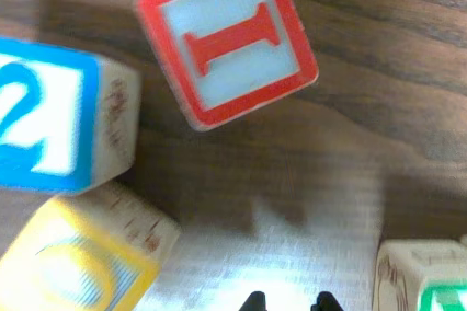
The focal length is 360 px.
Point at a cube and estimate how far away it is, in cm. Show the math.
Location: (67, 284)
Edges: (25, 227), (133, 306)
Span in the image = sqrt((133 - 25)**2 + (306 - 227)**2) = 134 px
Real span ~ 2.9 cm
Depth = focal length * real span / span in the image = 360 * 2.9 / 134 = 7.8 cm
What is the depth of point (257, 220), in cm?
11.5
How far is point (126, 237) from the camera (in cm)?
8.5
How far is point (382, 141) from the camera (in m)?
0.116
